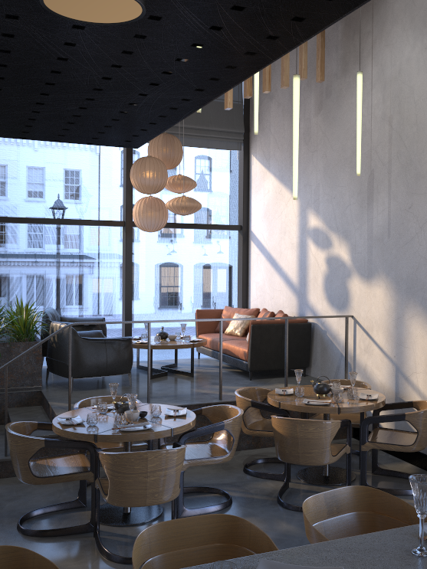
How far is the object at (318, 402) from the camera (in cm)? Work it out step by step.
Endpoints: (302, 401), (331, 403)
True size ≈ 25.2 cm
Apparent size = sqrt((331 - 302)^2 + (403 - 401)^2) = 29 px
Focal length ≈ 680 px
Depth = focal length * true size / apparent size = 680 * 25.2 / 29 = 590.9 cm
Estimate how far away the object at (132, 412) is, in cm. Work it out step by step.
Endpoints: (132, 393), (132, 423)
True size ≈ 22.7 cm
Apparent size = 423 - 393 = 30 px
Depth = focal length * true size / apparent size = 680 * 22.7 / 30 = 514.5 cm
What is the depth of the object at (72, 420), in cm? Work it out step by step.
Endpoints: (56, 418), (83, 420)
True size ≈ 20.6 cm
Apparent size = sqrt((83 - 56)^2 + (420 - 418)^2) = 27 px
Depth = focal length * true size / apparent size = 680 * 20.6 / 27 = 518.8 cm
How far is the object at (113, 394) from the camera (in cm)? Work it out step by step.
Endpoints: (117, 383), (114, 406)
True size ≈ 19.5 cm
Apparent size = sqrt((117 - 114)^2 + (406 - 383)^2) = 23 px
Depth = focal length * true size / apparent size = 680 * 19.5 / 23 = 576.5 cm
